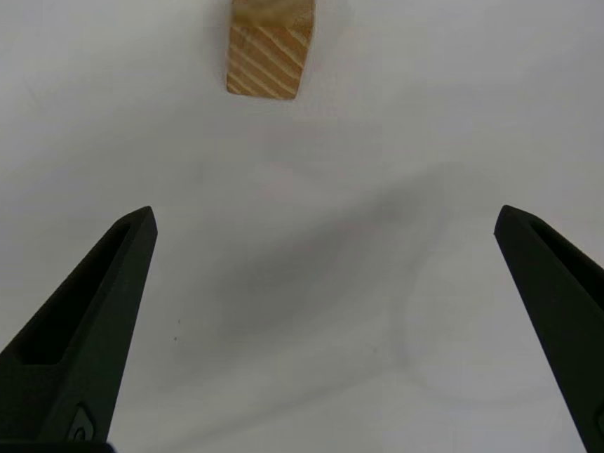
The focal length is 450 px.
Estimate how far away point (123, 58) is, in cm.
15.7
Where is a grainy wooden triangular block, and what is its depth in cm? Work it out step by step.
Location: (272, 22)
Edges: (230, 35), (310, 41)
Size in the image = √((310 − 230)² + (41 − 35)²) = 80 px
Real size ≈ 2.4 cm
Depth = focal length × real size / size in the image = 450 × 2.4 / 80 = 13.5 cm
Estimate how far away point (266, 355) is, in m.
0.213
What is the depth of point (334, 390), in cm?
22.6
